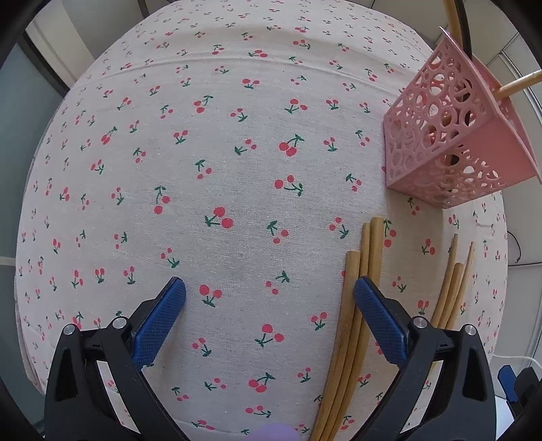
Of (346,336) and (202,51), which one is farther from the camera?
(202,51)

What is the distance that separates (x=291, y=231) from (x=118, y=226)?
4.55 inches

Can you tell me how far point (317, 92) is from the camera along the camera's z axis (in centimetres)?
14.1

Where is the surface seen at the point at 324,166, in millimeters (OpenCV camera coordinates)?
(35, -36, 130)

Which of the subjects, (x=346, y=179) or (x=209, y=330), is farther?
(x=346, y=179)

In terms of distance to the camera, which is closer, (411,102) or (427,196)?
(411,102)

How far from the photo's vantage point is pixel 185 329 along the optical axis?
10.7 cm

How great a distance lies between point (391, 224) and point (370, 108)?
98mm

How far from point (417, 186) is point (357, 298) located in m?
0.084

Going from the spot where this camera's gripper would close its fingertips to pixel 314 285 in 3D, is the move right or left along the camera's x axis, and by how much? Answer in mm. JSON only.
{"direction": "right", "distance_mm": 26}

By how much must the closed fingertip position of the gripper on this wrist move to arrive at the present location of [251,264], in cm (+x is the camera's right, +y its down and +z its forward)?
(-1.1, -1.0, -1.4)

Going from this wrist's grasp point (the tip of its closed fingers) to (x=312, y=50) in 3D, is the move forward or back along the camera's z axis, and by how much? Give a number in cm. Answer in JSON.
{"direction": "forward", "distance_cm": 1.9}

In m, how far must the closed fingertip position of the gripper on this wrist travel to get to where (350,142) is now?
0.108

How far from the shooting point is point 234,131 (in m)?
0.130

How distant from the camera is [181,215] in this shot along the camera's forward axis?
11.9 centimetres

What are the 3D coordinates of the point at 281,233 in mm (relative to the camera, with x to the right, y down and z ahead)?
(6, 7, 121)

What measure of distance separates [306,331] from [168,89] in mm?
208

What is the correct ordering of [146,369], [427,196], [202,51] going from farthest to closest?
[202,51], [427,196], [146,369]

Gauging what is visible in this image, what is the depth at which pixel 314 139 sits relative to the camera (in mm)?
133

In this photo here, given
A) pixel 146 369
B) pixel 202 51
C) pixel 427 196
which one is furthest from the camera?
pixel 202 51

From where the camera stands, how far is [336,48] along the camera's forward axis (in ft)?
0.493

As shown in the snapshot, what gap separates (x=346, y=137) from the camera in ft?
0.444

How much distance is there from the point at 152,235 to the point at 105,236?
0.042 metres

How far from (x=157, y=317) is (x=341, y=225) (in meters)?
0.113

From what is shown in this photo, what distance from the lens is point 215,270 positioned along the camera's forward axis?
4.51 inches

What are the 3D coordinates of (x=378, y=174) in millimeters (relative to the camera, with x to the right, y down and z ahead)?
(76, -33, 132)

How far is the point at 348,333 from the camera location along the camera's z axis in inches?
4.36
